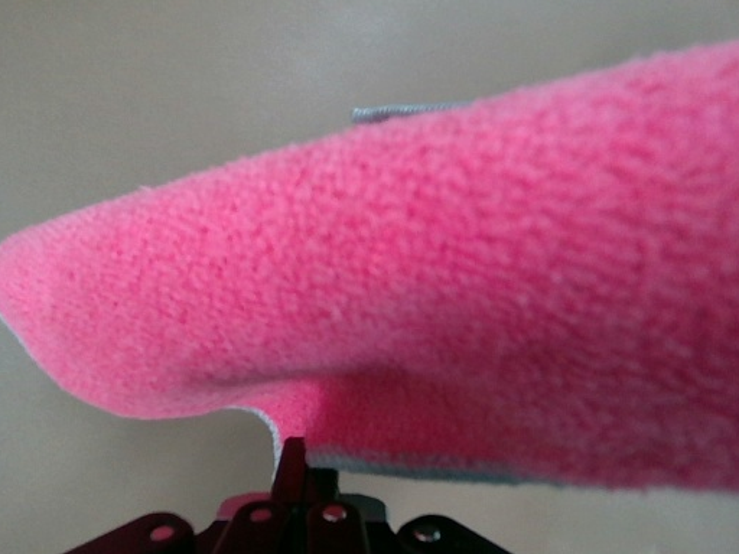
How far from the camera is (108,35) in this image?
1.213ft

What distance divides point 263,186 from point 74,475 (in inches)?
11.00

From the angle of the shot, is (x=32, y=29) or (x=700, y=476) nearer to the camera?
(x=700, y=476)

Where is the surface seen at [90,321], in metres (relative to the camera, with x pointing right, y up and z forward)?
(-0.075, -0.012, 0.148)

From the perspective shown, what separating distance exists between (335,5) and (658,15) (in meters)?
0.521

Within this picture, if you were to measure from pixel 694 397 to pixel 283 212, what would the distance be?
87 millimetres

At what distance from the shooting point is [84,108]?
0.354 metres

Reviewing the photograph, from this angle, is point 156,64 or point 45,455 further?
point 156,64

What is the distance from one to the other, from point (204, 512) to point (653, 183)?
34.2cm

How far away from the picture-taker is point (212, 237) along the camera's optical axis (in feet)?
0.416

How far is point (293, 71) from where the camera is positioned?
44.2 cm

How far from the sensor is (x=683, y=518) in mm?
599

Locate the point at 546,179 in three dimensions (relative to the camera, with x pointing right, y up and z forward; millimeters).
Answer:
(31, 17, 99)

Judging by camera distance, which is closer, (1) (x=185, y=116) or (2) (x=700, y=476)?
(2) (x=700, y=476)

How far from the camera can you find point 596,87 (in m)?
0.100

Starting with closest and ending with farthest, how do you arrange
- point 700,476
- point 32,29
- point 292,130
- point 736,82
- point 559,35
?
point 736,82 < point 700,476 < point 32,29 < point 292,130 < point 559,35

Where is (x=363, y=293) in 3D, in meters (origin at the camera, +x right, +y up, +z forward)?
(-0.001, -0.003, 0.117)

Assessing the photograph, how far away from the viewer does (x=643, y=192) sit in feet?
0.310

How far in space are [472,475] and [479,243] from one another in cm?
6.4

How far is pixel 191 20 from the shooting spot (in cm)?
40.3

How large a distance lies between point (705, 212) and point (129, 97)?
371 mm

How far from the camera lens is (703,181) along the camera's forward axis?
0.092 meters

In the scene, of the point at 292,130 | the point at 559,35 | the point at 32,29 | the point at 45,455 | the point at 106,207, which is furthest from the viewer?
the point at 559,35
